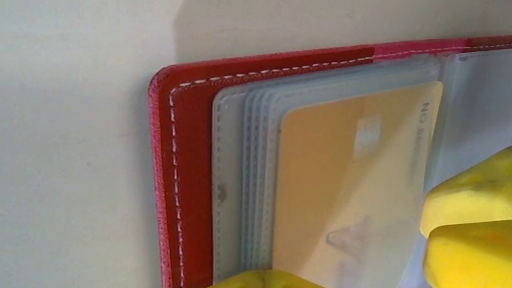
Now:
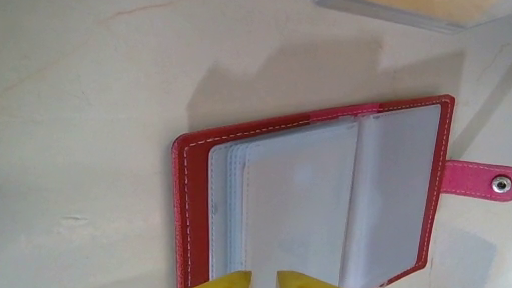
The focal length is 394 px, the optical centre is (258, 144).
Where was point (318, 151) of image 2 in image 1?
[385, 103]
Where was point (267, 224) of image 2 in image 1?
[305, 214]
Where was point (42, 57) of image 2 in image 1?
out of view
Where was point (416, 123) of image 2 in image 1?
[511, 69]
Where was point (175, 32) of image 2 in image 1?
out of view
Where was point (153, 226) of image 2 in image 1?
[124, 219]
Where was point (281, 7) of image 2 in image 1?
out of view
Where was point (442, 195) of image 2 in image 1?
out of view
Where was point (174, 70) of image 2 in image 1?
out of view
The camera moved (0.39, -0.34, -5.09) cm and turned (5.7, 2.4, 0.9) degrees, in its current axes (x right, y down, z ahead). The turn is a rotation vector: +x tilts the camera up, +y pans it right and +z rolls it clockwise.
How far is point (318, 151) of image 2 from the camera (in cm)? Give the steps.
Same point in image 1: (385, 103)
Lens distortion: small
Without the rotation = (385, 103) rotated by (-5.7, -2.4, -0.9) degrees = (366, 141)
Disparity in x = 366 − 318 = 48 px
Pixels from centre = 366 − 258 = 108 px
Depth = (focal length × move right − pixels from centre × move ahead) / disparity = (394 × 0.39 − 108 × (-5.09)) / 48 = (153.66 − (-549.72)) / 48 = 703.38 / 48 = 14.7 cm
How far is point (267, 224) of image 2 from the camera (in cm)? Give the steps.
Same point in image 1: (305, 214)
Lens distortion: small
Without the rotation = (305, 214) rotated by (-5.7, -2.4, -0.9) degrees = (291, 254)
Disparity in y = 254 − 224 = 30 px
Pixels from centre = 254 − 144 = 110 px
Depth = (focal length × move down − pixels from centre × move ahead) / disparity = (394 × (-0.34) − 110 × (-5.09)) / 30 = (-133.96 − (-559.9)) / 30 = 425.94 / 30 = 14.2 cm
